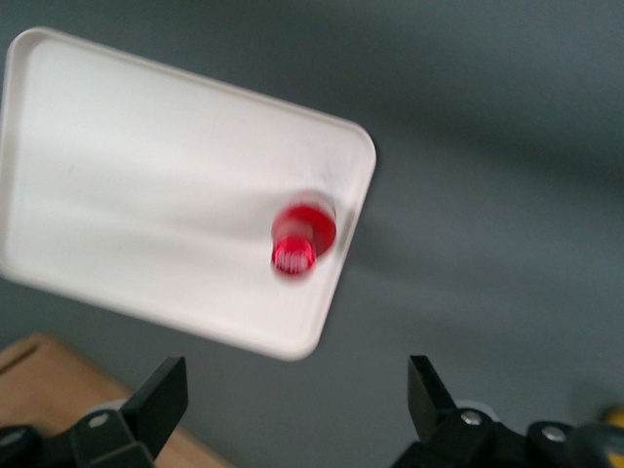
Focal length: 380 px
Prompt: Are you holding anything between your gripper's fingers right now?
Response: No, the space between my fingers is empty.

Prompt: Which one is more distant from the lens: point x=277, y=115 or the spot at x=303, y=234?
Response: The more distant is point x=277, y=115.

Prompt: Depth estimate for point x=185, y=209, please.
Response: Its depth is about 40.7 cm.

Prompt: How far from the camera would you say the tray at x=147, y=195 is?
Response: 40.5 cm, roughly.

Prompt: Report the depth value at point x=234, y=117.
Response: That's 38.6 cm.

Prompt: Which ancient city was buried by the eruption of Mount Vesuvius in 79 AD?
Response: Pompeii was buried by that eruption.

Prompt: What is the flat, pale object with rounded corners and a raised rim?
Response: It is a white tray.

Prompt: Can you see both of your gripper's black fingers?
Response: Yes, both black fingers are visible along the bottom of the view.

